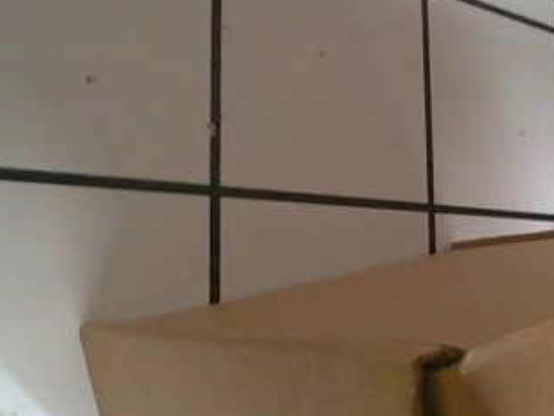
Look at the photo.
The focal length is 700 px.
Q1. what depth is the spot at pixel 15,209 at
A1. Its depth is about 21.1 centimeters.

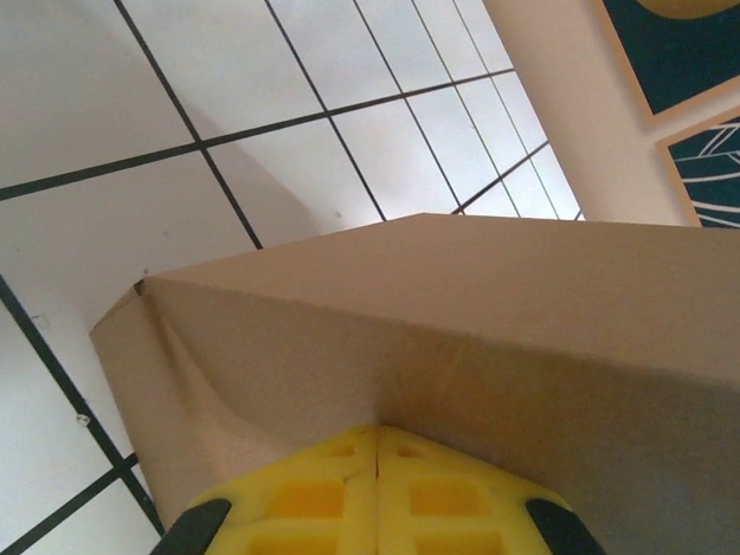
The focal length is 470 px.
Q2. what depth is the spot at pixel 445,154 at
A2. Its depth is about 39.1 centimeters.

